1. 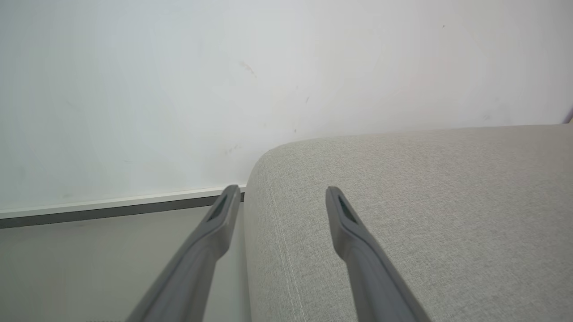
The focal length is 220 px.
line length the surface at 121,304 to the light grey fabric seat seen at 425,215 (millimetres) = 626
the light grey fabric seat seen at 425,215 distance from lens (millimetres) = 233
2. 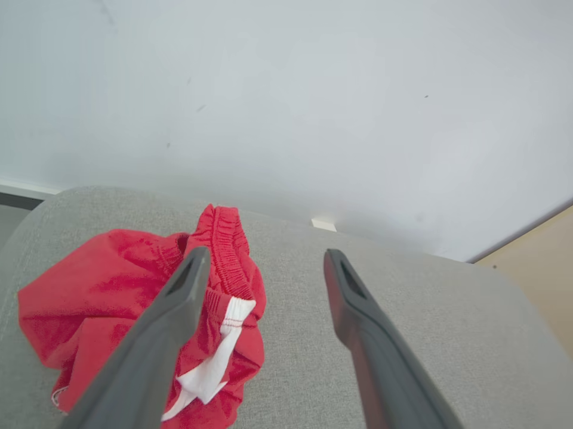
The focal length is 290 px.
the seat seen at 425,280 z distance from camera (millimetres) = 439
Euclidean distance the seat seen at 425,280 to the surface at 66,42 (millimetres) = 592
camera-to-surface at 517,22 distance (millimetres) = 430
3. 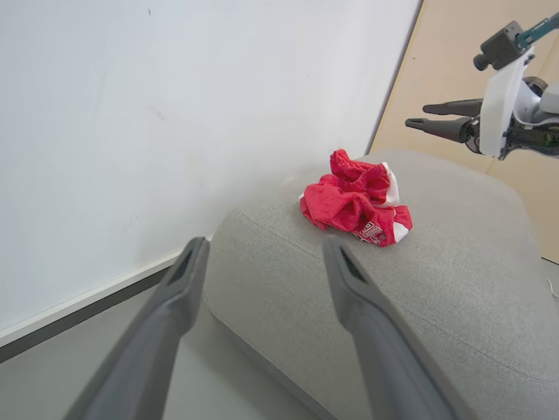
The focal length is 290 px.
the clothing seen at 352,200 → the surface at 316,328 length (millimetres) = 197
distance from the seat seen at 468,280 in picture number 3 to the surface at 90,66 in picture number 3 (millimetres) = 638
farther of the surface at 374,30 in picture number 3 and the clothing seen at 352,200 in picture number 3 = surface at 374,30 in picture number 3
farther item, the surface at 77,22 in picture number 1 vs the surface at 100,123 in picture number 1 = surface at 100,123 in picture number 1
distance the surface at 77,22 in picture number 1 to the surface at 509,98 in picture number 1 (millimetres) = 1241
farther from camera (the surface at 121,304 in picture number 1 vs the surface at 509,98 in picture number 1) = surface at 509,98 in picture number 1
